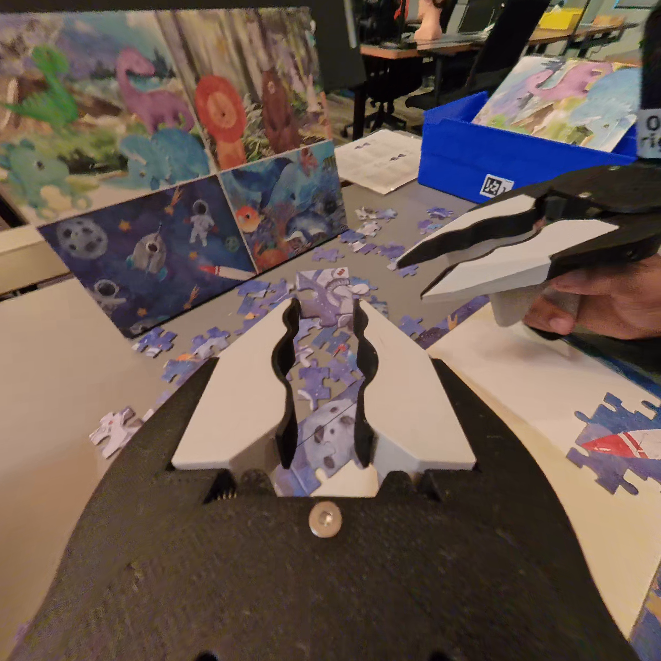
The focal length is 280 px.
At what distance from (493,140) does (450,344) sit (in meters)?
0.32

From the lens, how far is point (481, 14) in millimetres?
2906

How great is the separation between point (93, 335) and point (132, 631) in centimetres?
32.1

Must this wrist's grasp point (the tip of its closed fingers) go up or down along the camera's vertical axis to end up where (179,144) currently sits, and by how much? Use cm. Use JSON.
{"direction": "up", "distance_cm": 15.2}

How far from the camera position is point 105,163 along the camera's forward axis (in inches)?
8.76

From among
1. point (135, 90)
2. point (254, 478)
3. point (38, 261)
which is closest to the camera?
point (254, 478)

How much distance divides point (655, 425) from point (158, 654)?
33.1 cm

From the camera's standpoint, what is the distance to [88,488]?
7.55 inches

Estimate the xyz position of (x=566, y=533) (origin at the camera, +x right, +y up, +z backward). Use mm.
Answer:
(44, -38, -52)

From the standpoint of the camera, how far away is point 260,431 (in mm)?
70

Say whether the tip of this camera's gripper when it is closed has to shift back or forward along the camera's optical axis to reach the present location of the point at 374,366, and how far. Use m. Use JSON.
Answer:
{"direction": "back", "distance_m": 0.055}

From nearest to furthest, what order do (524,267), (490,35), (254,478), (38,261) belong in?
(254,478)
(524,267)
(38,261)
(490,35)

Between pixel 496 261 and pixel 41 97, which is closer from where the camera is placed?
pixel 496 261

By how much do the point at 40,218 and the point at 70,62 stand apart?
0.363 ft

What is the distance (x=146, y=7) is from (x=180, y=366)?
0.996ft

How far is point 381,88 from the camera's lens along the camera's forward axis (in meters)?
2.19

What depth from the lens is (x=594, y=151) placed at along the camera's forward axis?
1.049ft

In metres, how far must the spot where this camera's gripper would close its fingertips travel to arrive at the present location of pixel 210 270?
0.20

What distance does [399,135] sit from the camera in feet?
2.20

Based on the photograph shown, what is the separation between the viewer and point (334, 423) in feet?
0.72

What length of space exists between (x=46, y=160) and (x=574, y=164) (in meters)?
0.53

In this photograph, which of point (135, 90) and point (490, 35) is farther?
point (490, 35)

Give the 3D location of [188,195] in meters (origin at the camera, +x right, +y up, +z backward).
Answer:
(-0.135, 0.129, -0.265)

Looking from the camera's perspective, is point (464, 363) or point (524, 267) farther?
point (464, 363)

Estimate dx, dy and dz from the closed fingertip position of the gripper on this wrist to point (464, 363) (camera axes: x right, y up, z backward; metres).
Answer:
(0.124, -0.045, -0.103)

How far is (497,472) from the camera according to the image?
0.202 feet

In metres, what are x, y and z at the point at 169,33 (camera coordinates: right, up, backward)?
(-0.129, 0.237, -0.221)
